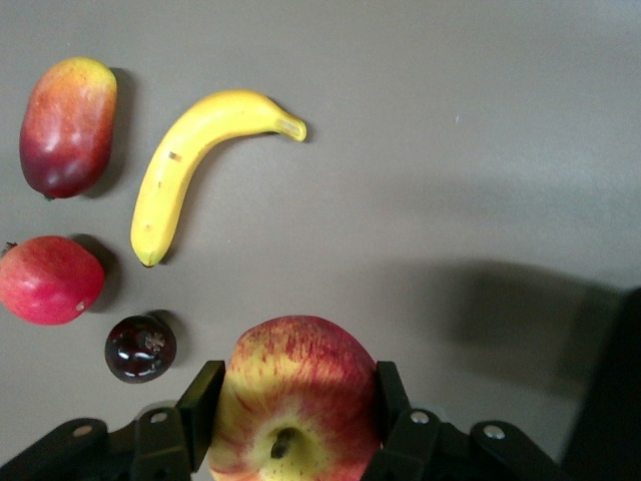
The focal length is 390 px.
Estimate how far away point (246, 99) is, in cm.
31.3
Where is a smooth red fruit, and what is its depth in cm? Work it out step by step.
Location: (52, 280)
Edge pixels: (52, 235), (52, 324)
Size in the image = 324 - 235 = 89 px
True size ≈ 7.6 cm
Distance from the camera = focal length · true size / size in the image = 390 · 7.6 / 89 = 33.3 cm
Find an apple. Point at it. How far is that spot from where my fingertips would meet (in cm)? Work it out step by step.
Where the fingertips would meet: pixel (299, 391), depth ≈ 16.4 cm
Apple: pixel (294, 418), depth ≈ 12.5 cm
Ahead = object depth - fingertip depth = 12.5 - 16.4 = -3.9 cm
Right of the fingertips ≈ 0.1 cm
Down from the fingertips ≈ -0.6 cm
Straight-line distance = √(ahead² + right² + down²) = √((-3.9)² + 0.1² + (-0.6)²) = 3.9 cm
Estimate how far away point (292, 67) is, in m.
0.34
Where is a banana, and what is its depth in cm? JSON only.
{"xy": [227, 114], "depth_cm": 31.3}
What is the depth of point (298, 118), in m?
0.34
